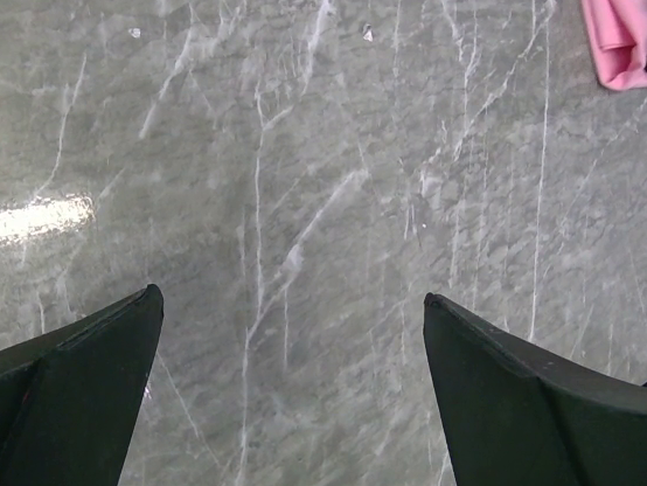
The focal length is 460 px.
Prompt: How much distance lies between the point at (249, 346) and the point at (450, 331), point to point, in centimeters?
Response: 21.7 cm

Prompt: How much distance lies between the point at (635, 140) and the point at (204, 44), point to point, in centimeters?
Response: 49.2 cm

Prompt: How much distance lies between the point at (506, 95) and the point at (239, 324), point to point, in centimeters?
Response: 32.5 cm

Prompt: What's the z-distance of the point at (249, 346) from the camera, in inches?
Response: 12.4 in

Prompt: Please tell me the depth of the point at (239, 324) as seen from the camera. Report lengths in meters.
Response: 0.313 m

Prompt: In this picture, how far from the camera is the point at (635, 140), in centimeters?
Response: 53.0 cm

